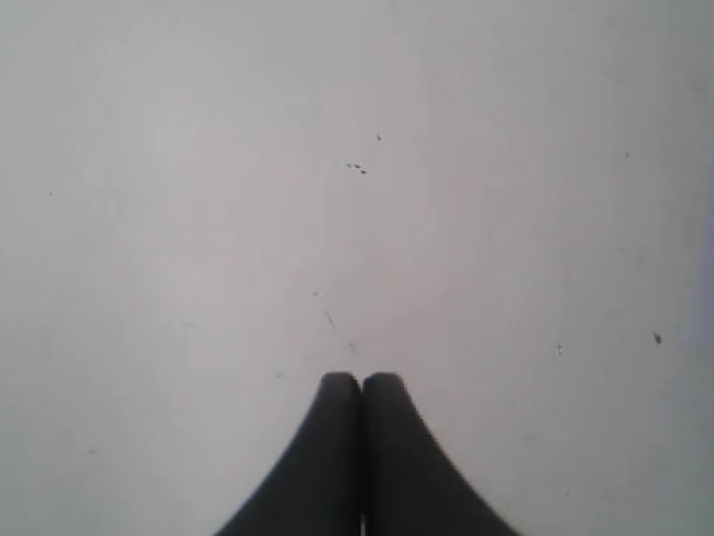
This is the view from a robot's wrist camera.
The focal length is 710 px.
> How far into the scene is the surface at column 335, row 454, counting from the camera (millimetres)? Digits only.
91
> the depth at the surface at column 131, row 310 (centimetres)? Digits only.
32.9
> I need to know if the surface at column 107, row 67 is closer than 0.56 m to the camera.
yes
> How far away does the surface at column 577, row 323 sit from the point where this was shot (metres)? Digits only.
0.312
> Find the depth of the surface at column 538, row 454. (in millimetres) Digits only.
323
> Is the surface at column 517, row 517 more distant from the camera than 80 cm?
no
